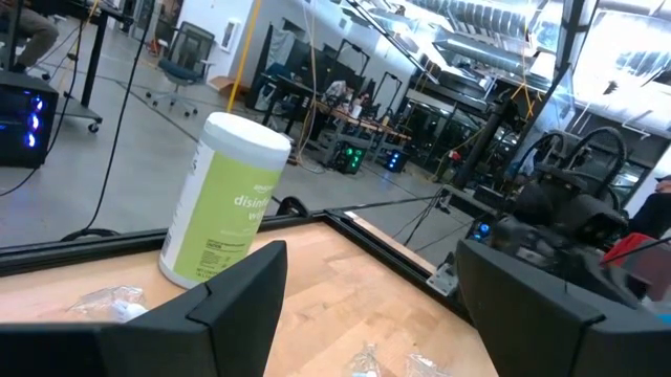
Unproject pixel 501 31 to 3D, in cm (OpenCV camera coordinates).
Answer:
(191.4, -187.6, 394.5)

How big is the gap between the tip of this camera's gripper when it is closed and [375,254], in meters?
0.672

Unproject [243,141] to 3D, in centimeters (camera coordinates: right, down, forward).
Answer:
(-10.3, -5.5, 37.1)

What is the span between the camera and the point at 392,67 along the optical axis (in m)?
5.469

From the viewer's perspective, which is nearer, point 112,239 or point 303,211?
point 112,239

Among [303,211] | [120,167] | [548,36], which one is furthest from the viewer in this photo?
[548,36]

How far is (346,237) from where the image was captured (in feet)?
2.621

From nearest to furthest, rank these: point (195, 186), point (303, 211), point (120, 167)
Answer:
point (195, 186) → point (303, 211) → point (120, 167)

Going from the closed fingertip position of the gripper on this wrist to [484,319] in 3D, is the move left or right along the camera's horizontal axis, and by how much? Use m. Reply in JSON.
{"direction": "right", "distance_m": 0.029}

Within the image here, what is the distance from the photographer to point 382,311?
1.884ft

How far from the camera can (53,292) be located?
34.3 cm

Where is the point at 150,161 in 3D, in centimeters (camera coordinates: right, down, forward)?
(-152.6, -24.5, 274.5)

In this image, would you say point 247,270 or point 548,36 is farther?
point 548,36

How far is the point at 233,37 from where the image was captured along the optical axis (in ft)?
17.660

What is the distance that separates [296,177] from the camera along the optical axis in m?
3.955

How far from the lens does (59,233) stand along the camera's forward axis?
1.601 metres

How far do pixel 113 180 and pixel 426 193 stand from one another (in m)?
4.140

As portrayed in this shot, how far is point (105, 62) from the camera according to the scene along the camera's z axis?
13.100 ft

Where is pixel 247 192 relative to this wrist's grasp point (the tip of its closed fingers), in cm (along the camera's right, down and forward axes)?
(-11.5, -1.9, 28.4)

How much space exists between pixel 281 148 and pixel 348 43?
5.432 m

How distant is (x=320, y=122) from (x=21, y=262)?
4989 millimetres

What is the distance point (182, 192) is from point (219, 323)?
1.266 ft

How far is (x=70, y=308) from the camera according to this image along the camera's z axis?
335 millimetres

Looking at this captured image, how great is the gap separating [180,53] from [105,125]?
1.833 metres

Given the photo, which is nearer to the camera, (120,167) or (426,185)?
(120,167)

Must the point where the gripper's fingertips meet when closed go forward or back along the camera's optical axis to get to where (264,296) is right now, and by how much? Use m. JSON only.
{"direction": "back", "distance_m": 0.026}

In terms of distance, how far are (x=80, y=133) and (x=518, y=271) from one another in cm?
336.4
